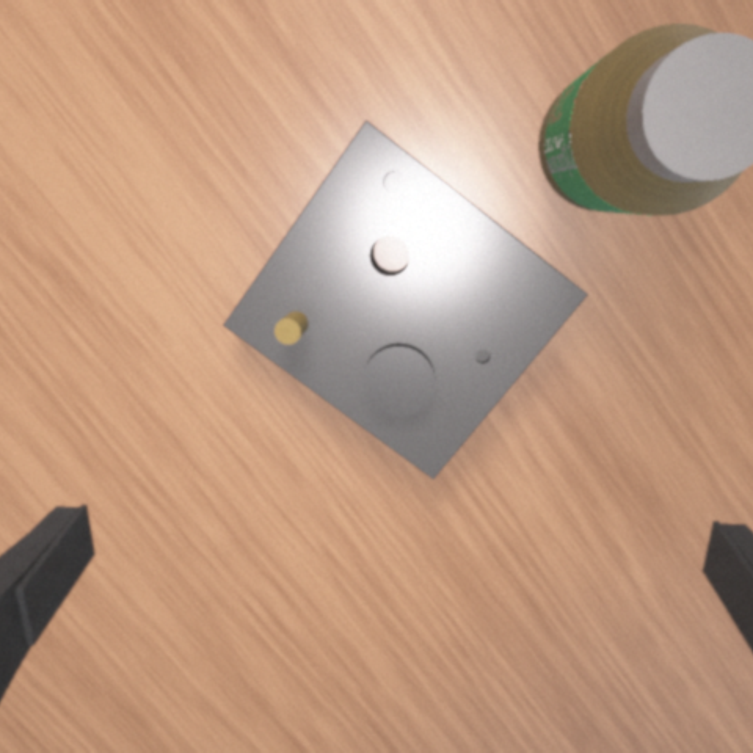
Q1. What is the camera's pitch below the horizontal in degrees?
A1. About 75 deg

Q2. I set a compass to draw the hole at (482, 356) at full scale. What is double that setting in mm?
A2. About 5 mm

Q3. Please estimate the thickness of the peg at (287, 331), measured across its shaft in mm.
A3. About 9 mm

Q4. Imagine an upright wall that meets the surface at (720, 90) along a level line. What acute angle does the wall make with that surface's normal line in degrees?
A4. About 0 deg

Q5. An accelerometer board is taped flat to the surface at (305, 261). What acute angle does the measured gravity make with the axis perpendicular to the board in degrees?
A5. About 0 deg

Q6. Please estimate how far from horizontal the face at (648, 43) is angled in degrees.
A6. About 62 deg

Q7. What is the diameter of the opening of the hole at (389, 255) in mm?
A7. About 14 mm

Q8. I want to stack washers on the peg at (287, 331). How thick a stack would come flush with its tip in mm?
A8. About 16 mm

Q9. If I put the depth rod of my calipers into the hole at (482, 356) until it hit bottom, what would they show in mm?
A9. About 3 mm

